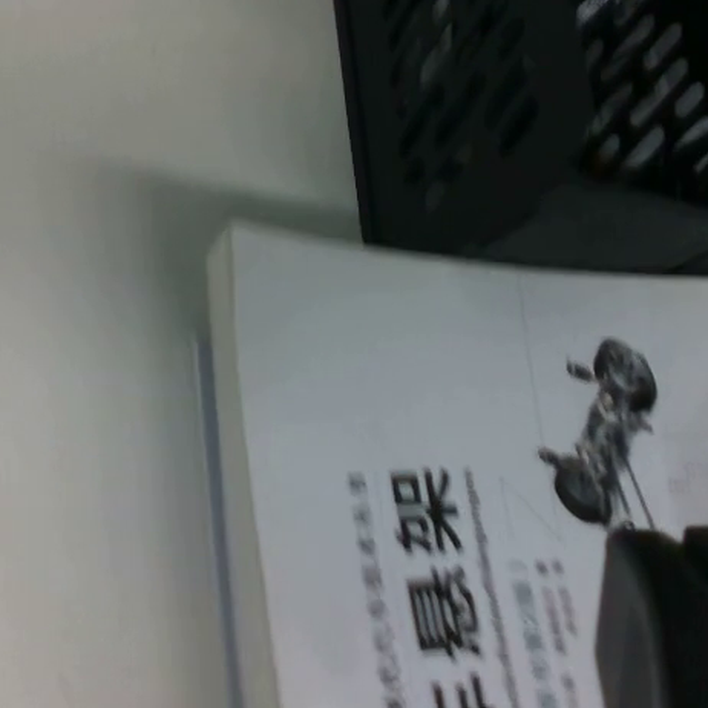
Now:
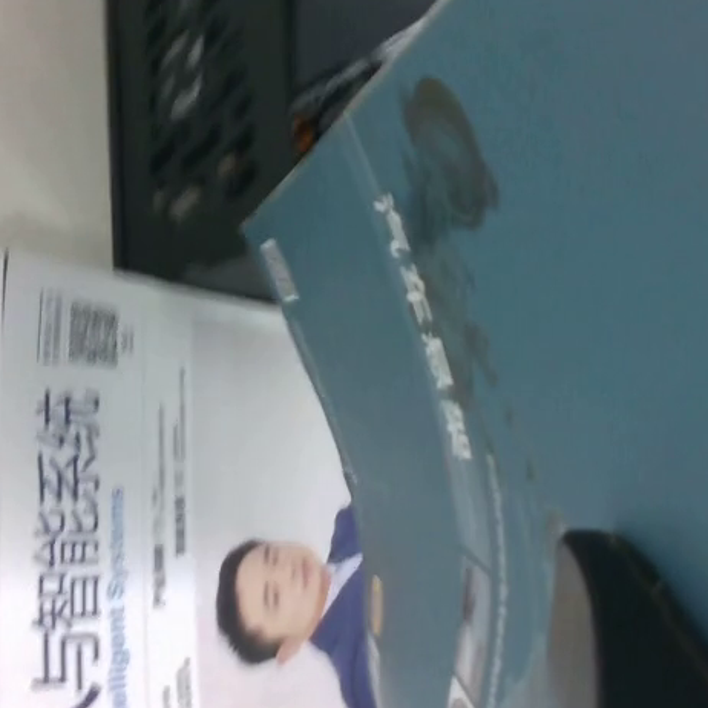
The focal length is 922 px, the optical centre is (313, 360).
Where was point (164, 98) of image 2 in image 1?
[410, 67]
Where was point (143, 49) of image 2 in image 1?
[380, 22]
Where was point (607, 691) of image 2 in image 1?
on the gripper
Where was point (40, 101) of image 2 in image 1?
[271, 100]
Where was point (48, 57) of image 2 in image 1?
[276, 54]
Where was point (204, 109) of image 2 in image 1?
[459, 62]
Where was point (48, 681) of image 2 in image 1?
out of view
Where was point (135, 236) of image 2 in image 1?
[386, 235]
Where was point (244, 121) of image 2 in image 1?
[513, 58]
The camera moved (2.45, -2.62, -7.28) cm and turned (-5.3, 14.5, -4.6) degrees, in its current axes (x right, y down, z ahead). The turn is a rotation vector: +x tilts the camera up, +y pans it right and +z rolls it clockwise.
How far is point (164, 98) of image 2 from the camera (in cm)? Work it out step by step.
Same point in image 1: (410, 67)
Lens distortion: small
Corrected for the turn = (410, 67) rotated by (5.3, -14.5, 4.6) degrees = (202, -32)
Shift in y = -32 - 98 = -130 px
Pixels from centre = -32 - 360 = -392 px
Depth = (focal length · move down - pixels from centre · move ahead) / shift = (922 · (-2.62) - (-392) · (-7.28)) / (-130) = (-2415.64 - 2853.76) / (-130) = -5269.4 / (-130) = 40.5 cm
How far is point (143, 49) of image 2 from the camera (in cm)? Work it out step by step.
Same point in image 1: (380, 22)
Lens distortion: small
Corrected for the turn = (380, 22) rotated by (5.3, -14.5, 4.6) degrees = (175, -86)
Shift in y = -86 - 49 = -135 px
Pixels from centre = -86 - 360 = -446 px
Depth = (focal length · move down - pixels from centre · move ahead) / shift = (922 · (-2.62) - (-446) · (-7.28)) / (-135) = (-2415.64 - 3246.88) / (-135) = -5662.52 / (-135) = 41.9 cm
